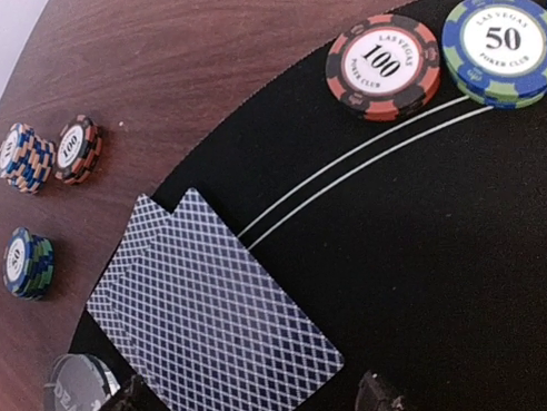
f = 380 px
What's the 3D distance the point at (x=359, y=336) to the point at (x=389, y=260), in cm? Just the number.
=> 2.4
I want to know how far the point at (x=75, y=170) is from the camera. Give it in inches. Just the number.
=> 7.4
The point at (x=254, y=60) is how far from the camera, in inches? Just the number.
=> 6.1
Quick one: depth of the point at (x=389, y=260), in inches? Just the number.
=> 4.2
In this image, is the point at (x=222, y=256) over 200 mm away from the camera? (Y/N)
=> N
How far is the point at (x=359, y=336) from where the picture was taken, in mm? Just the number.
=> 104
